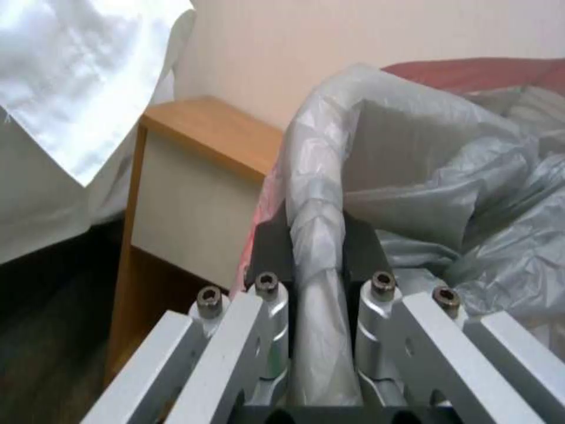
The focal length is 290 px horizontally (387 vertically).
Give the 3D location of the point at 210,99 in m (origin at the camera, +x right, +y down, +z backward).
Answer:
(-0.164, -0.192, -0.653)

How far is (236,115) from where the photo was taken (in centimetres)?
62.0

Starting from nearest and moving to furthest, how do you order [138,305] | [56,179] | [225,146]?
[56,179] < [225,146] < [138,305]

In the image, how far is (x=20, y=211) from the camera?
0.824 ft

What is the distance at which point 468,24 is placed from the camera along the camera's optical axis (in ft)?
2.037

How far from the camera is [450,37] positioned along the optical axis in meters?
0.629

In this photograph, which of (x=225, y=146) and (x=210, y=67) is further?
(x=210, y=67)

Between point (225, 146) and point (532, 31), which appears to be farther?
point (532, 31)

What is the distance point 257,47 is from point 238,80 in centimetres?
7.4

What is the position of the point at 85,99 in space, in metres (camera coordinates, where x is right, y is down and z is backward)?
(-0.115, -0.049, -0.166)

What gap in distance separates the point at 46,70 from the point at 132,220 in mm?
311

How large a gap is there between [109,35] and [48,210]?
0.181 meters

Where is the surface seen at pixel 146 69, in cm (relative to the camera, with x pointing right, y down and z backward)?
(-8.6, -6.8, -18.2)

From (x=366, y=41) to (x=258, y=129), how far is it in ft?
0.960

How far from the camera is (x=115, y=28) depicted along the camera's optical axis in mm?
170

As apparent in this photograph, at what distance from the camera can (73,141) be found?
0.163 meters

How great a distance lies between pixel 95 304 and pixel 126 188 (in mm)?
330

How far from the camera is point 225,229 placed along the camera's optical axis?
1.391 ft

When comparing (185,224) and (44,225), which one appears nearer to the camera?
(44,225)

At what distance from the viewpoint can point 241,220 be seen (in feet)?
1.372

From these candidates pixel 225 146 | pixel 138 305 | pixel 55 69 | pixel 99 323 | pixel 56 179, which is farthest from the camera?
pixel 99 323

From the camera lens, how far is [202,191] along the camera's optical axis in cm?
41.3

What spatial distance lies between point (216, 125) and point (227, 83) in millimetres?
229
